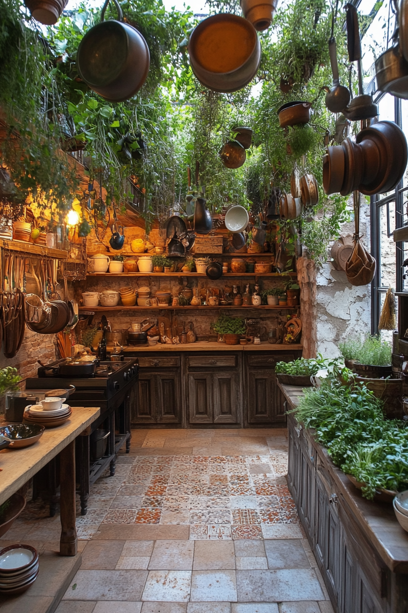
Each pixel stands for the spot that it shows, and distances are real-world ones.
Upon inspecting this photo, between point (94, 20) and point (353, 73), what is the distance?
1.85 meters

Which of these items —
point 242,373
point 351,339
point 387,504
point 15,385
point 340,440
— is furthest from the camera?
point 242,373

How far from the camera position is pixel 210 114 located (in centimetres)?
310

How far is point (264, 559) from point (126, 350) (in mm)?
3223

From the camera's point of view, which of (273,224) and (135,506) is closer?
(135,506)

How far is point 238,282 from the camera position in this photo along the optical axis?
6.21 metres

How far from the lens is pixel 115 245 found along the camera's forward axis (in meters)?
4.31

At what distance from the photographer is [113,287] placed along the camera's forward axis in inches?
244

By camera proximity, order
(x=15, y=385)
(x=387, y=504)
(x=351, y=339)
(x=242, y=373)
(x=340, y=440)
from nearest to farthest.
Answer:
(x=387, y=504) < (x=340, y=440) < (x=15, y=385) < (x=351, y=339) < (x=242, y=373)

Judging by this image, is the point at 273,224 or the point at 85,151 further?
the point at 273,224

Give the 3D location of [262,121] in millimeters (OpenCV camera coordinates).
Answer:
(428, -1360, 3120)

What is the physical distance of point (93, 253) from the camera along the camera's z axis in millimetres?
6049

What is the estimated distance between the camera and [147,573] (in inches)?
105

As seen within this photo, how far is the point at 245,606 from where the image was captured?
237cm

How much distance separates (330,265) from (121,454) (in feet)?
9.96

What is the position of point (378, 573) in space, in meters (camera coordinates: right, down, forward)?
(0.59, 0.90, 1.46)

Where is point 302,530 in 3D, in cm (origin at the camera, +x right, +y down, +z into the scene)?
(73, 165, 315)

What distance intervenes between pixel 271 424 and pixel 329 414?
3.34 meters

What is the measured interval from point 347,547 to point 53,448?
152 centimetres

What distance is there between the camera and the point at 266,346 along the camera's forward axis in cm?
543

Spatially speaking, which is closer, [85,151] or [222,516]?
[85,151]

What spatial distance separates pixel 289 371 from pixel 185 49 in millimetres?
2407

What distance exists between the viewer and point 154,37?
241 centimetres
